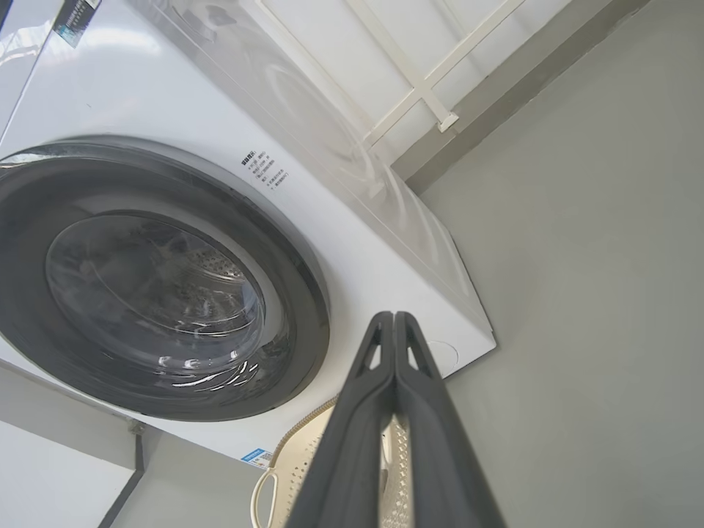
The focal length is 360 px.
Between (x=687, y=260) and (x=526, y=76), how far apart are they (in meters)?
0.716

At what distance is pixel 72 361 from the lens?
0.547 metres

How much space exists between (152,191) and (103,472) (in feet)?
4.658

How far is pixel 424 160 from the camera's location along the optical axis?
101.5 centimetres

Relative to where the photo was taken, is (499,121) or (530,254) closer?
(530,254)

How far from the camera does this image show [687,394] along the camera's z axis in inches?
13.64

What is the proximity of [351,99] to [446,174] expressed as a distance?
1.134ft

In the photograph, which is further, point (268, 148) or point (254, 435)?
point (254, 435)

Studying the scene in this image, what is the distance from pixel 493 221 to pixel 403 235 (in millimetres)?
367

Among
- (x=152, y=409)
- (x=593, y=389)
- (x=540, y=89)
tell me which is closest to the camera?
(x=593, y=389)

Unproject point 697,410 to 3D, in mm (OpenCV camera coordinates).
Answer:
(353, 151, 331)

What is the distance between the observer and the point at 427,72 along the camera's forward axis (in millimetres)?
989

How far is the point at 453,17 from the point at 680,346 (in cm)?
93.9

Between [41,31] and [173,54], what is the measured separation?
11.7cm

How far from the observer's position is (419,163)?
1.026m

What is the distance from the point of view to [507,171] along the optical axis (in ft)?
2.800

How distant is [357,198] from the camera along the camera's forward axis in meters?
0.453

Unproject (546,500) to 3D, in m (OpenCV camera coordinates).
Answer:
(0.223, 0.272, 0.392)

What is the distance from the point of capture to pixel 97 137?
0.373 meters

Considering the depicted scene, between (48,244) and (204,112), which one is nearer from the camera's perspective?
(204,112)

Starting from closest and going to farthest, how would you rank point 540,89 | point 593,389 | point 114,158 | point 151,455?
point 114,158 < point 593,389 < point 540,89 < point 151,455

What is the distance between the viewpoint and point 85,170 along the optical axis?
365 mm

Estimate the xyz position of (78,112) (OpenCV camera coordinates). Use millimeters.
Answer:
(-267, -148, 362)
